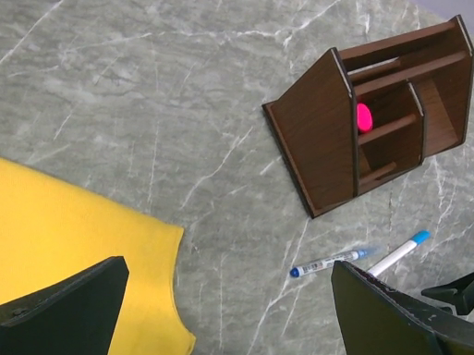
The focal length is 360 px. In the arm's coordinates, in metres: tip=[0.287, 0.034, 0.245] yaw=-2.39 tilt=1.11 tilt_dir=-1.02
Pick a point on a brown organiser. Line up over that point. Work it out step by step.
Brown organiser: pixel (413, 78)
Where the gripper would land: (157, 280)
Error right in the picture ~ 0.228 m
Error up in the picture ~ 0.203 m
Picture right, in the arm's axes = (cos(yaw), sin(yaw)) = (cos(-2.39), sin(-2.39)) = (-0.731, -0.683)
Picture up, in the arm's axes = (-sin(yaw), cos(yaw)) = (0.683, -0.731)
Move = error right * picture right + error up * picture up = 0.228 * (-0.731, -0.683) + 0.203 * (0.683, -0.731) = (-0.028, -0.304) m
Target = tip + move = (0.287, 0.034) + (-0.028, -0.304) = (0.259, -0.270) m
Distance to move = sqrt((-0.028)**2 + (-0.304)**2) = 0.305 m
Lined up before the move (within 0.02 m)? 0.305 >= 0.02, so no
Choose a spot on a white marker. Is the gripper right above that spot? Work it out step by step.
White marker: pixel (421, 236)
Where the gripper would land: (157, 280)
Error right in the picture ~ 0.354 m
Error up in the picture ~ 0.068 m
Picture right, in the arm's axes = (cos(yaw), sin(yaw)) = (cos(-2.39), sin(-2.39)) = (-0.731, -0.683)
Picture up, in the arm's axes = (-sin(yaw), cos(yaw)) = (0.683, -0.731)
Move = error right * picture right + error up * picture up = 0.354 * (-0.731, -0.683) + 0.068 * (0.683, -0.731) = (-0.212, -0.291) m
Target = tip + move = (0.287, 0.034) + (-0.212, -0.291) = (0.075, -0.257) m
Distance to move = sqrt((-0.212)**2 + (-0.291)**2) = 0.360 m
Lined up (within 0.02 m)? 0.360 >= 0.02, so no
